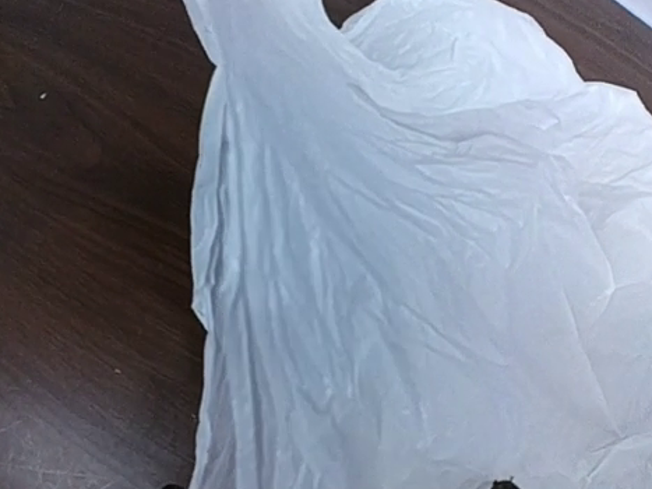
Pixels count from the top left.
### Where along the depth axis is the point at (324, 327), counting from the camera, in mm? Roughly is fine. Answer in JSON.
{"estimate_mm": 255}

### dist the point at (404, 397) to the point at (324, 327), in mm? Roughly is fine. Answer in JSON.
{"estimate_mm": 58}

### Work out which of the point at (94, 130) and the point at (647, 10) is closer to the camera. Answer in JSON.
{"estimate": "point at (94, 130)"}

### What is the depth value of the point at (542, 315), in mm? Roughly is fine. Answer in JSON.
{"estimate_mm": 277}

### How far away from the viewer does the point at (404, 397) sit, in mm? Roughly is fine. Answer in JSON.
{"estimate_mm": 245}

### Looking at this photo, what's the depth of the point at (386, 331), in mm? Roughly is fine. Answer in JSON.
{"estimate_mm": 258}

